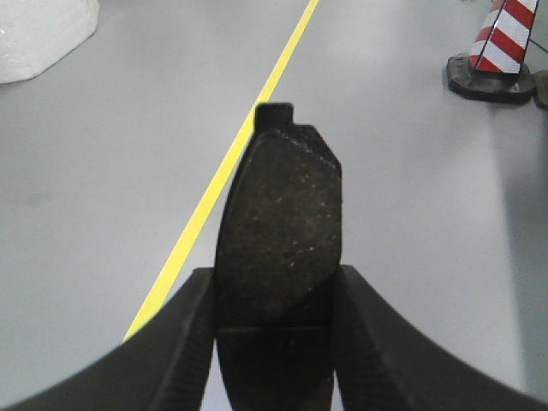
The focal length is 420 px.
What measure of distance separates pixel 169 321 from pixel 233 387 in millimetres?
54

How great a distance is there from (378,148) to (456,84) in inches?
23.96

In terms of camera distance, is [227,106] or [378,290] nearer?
[378,290]

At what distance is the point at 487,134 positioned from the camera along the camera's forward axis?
1.821m

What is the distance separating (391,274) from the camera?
4.308ft

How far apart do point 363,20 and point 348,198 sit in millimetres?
1596

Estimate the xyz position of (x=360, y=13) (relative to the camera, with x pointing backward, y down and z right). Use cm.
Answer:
(-275.6, -116.3, 56.1)

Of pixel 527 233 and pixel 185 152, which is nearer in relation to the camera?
pixel 527 233

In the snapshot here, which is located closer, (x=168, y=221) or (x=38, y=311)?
(x=38, y=311)

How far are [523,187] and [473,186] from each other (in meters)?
0.181

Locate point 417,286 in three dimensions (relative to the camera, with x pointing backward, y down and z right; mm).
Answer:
(-1283, 286, 435)

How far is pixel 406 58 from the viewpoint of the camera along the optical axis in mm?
2308

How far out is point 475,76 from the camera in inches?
79.53

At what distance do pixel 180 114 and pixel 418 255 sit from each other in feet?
3.984

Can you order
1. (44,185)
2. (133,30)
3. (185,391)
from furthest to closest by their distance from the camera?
1. (133,30)
2. (44,185)
3. (185,391)

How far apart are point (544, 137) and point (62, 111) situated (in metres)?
2.147

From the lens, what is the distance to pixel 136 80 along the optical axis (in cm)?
218.3

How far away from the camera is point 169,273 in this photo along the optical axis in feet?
4.337

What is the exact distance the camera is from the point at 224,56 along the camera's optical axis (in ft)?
7.767

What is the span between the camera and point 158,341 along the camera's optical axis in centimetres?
9.2

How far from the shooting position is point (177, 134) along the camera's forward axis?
6.061 ft

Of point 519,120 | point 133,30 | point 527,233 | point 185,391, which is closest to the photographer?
point 185,391

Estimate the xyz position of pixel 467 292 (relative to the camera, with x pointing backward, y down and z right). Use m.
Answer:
(-1.267, 0.300, 0.579)
